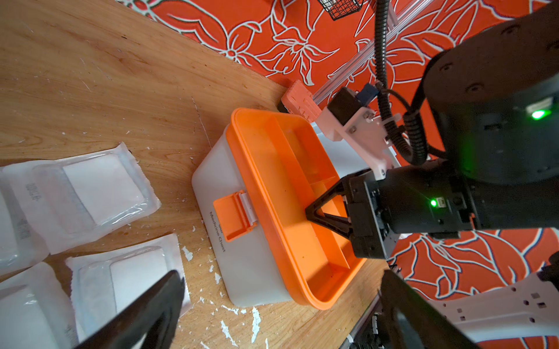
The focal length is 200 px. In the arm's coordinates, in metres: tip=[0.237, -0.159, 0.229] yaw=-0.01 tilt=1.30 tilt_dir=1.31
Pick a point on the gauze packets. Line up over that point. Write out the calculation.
Gauze packets: at (99, 193)
Spot straight below the gripper: (155, 322)
Offset right in the picture ≈ -0.107 m
Offset up in the picture ≈ 0.107 m
Picture right, in the arm's axes = (cos(yaw), sin(yaw)) = (cos(-0.01), sin(-0.01)) = (1.000, -0.010)
Picture up, in the arm's axes = (-sin(yaw), cos(yaw)) = (0.010, 1.000)
Move = offset right * picture right + offset up * picture up = -0.107 * (1.000, -0.010) + 0.107 * (0.010, 1.000) = (-0.106, 0.108) m
New position = tip + move = (0.237, -0.159) + (-0.106, 0.108) = (0.131, -0.051) m
Length of the move = sqrt((-0.106)^2 + 0.108^2) = 0.151 m
Already lined up (within 0.02 m)? 0.151 >= 0.02, so no
